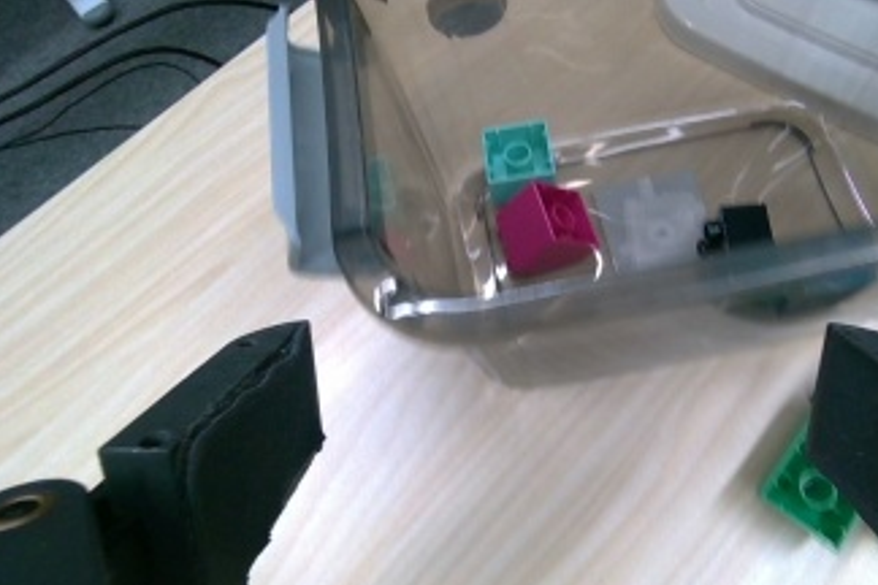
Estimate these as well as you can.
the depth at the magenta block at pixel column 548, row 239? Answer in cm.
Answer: 26.0 centimeters
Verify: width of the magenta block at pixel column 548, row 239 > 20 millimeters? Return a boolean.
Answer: True
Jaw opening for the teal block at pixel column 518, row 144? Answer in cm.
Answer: 3.1 centimeters
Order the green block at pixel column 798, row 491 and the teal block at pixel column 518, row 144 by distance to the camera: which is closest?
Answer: The green block
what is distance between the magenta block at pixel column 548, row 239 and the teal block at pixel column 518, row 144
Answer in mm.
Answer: 53 millimeters
